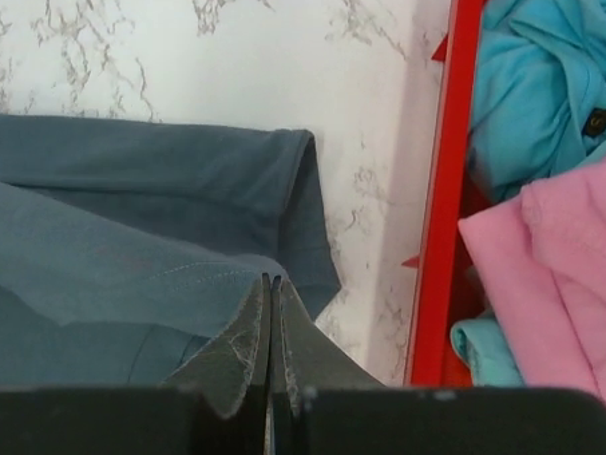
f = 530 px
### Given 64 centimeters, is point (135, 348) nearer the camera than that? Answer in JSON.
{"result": true}

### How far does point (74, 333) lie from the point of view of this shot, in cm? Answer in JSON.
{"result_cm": 29.5}

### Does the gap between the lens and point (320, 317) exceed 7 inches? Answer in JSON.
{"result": true}

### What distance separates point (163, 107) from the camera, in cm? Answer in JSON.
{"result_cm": 34.6}

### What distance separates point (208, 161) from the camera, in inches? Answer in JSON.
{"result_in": 12.3}

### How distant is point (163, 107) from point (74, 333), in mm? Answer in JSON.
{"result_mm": 155}

